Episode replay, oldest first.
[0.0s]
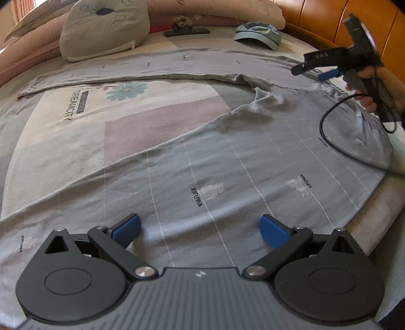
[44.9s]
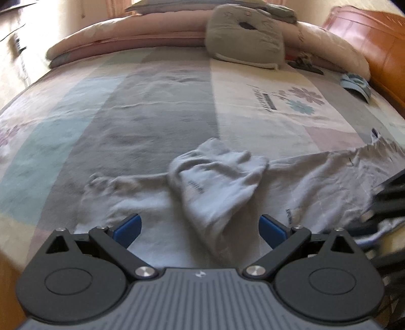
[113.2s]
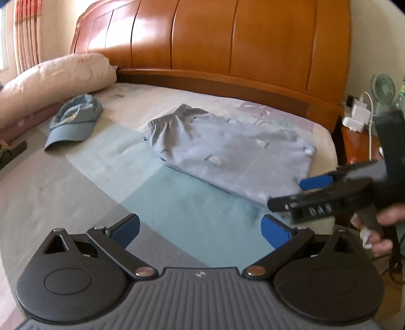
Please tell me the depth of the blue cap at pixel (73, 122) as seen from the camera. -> I'd estimate 40.8 cm.
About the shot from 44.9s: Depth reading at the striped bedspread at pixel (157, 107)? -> The striped bedspread at pixel (157, 107) sits about 33.0 cm away.
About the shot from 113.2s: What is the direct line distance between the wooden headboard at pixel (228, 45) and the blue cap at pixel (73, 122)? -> My estimate is 52.0 cm.
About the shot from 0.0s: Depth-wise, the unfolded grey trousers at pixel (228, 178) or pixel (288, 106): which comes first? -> The closer one is the unfolded grey trousers at pixel (228, 178).
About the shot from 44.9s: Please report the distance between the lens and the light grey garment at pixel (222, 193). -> Somewhere near 17.8 cm.
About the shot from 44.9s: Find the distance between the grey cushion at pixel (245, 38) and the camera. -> The camera is 52.7 cm from the grey cushion at pixel (245, 38).
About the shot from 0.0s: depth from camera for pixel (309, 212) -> Looks like 15.7 cm.
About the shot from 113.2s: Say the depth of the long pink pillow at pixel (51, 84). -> The camera is 49.3 cm from the long pink pillow at pixel (51, 84).
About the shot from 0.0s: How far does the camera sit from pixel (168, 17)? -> 55.8 cm.
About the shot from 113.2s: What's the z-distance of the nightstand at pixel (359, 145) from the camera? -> It's 34.9 cm away.
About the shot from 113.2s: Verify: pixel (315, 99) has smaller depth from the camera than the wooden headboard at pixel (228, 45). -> yes
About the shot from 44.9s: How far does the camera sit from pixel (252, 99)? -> Approximately 37.1 cm.
